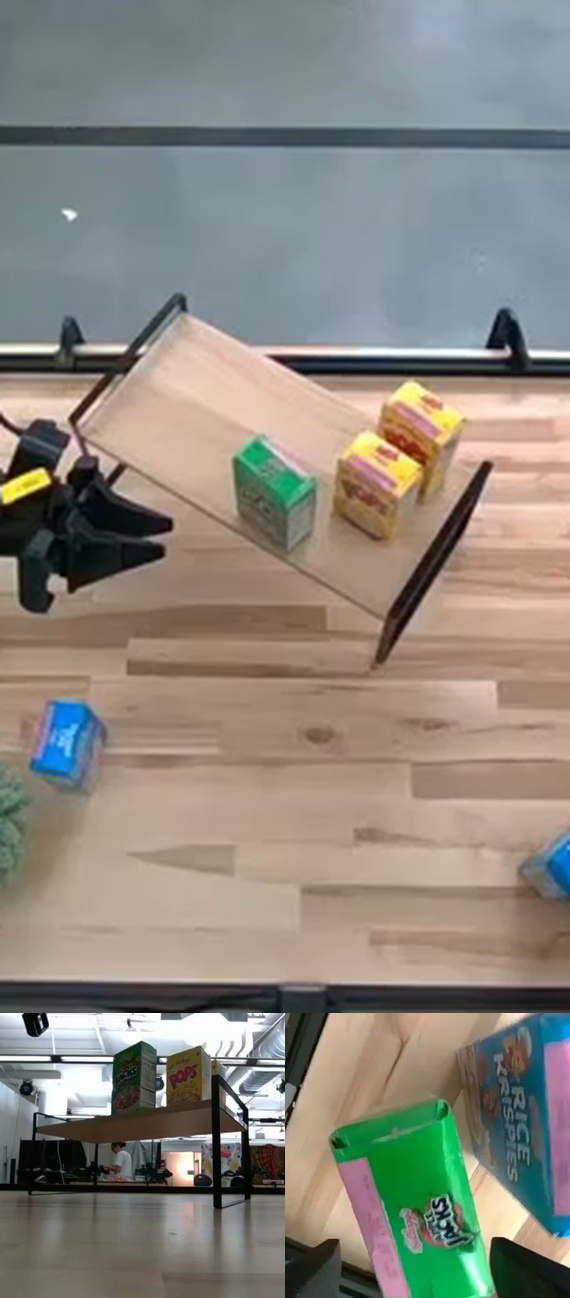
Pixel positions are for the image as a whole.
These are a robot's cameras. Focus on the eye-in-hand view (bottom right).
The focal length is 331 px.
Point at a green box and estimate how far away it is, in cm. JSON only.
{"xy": [411, 1204], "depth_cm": 11.0}
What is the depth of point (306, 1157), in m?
0.24
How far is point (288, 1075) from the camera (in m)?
0.22
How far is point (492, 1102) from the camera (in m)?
0.16
